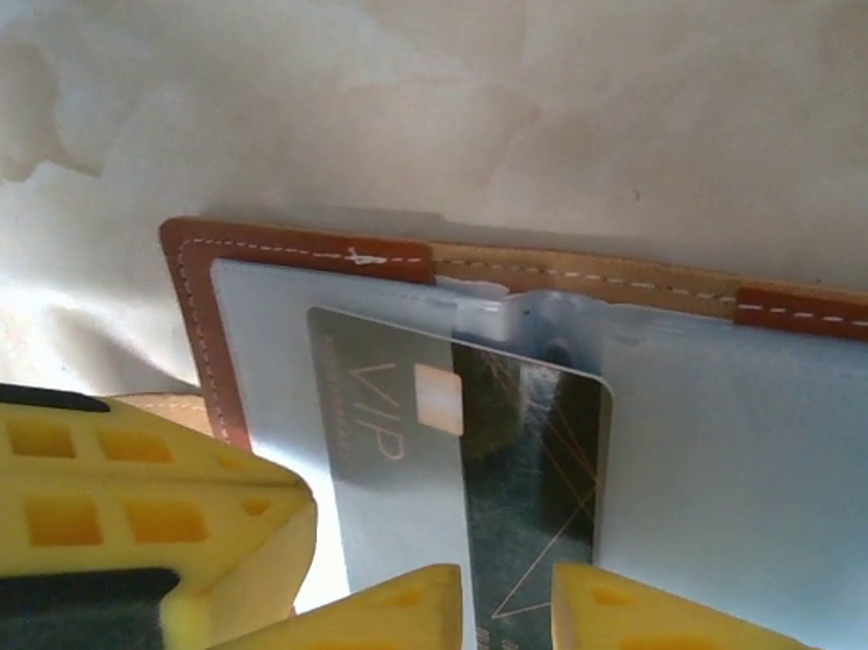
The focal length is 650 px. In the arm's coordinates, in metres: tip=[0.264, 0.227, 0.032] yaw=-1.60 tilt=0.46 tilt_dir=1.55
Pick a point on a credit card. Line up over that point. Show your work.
Credit card: pixel (529, 444)
Where the gripper would land: (539, 544)
Offset right in the picture ≈ -0.003 m
Offset up in the picture ≈ 0.018 m
Picture right, in the arm's axes = (cos(yaw), sin(yaw)) = (cos(-1.60), sin(-1.60)) = (-0.029, -1.000)
Picture up, in the arm's axes = (-sin(yaw), cos(yaw)) = (1.000, -0.029)
Move = offset right · picture right + offset up · picture up = -0.003 · (-0.029, -1.000) + 0.018 · (1.000, -0.029) = (0.018, 0.002) m
Target = tip + move = (0.264, 0.227) + (0.018, 0.002) = (0.282, 0.229) m
Length of the move = √(0.018² + 0.002²) = 0.018 m
Lined up before moving (within 0.02 m)? 0.018 < 0.02, so yes
